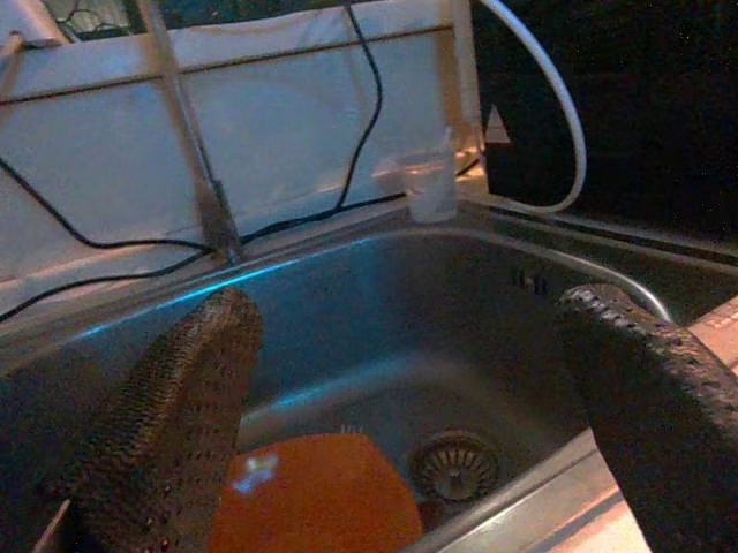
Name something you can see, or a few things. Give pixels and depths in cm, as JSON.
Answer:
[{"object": "white hose", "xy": [566, 110], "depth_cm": 32.7}, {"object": "round metal drain strainer", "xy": [454, 464], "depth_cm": 46.5}, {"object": "orange plate", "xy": [311, 502], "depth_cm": 37.0}]

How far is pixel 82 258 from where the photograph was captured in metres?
0.502

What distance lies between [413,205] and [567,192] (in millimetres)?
163

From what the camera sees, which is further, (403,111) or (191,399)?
(403,111)

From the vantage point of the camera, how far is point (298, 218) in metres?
0.592

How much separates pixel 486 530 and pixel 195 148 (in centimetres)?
45.5

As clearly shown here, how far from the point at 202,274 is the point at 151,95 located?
0.625 feet

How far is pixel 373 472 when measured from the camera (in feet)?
1.256

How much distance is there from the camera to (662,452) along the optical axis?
6.8 centimetres

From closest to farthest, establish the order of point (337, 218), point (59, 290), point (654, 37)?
1. point (654, 37)
2. point (59, 290)
3. point (337, 218)

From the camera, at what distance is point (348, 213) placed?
605 millimetres

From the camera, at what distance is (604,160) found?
406 mm

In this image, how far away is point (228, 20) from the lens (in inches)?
19.09

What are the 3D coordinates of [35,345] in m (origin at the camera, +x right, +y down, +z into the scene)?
(-0.306, 0.062, 0.426)

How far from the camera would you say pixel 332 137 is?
58.2 cm

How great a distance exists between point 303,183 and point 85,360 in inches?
12.05

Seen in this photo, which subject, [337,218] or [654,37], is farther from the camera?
[337,218]

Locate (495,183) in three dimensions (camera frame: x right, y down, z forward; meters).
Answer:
(0.142, -0.108, 0.543)
